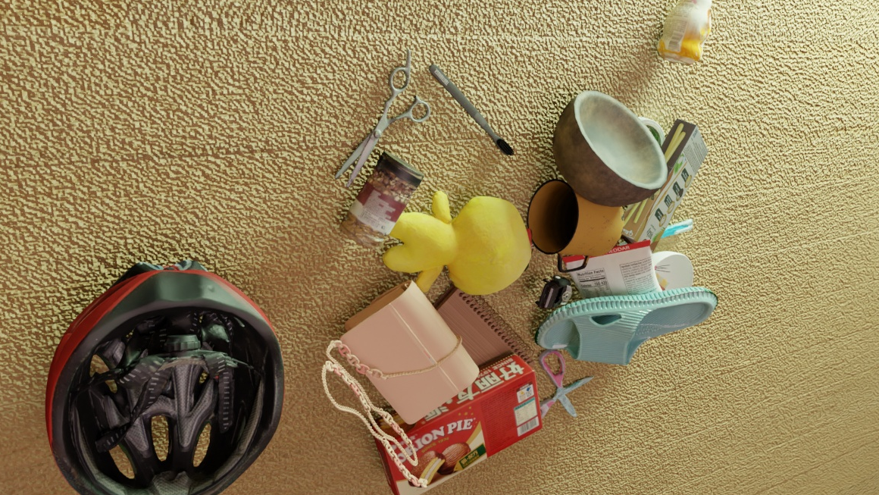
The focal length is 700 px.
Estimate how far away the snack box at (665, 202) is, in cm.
103.4
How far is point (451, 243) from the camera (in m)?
0.838
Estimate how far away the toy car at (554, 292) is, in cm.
100.7
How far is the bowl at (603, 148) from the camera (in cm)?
91.3
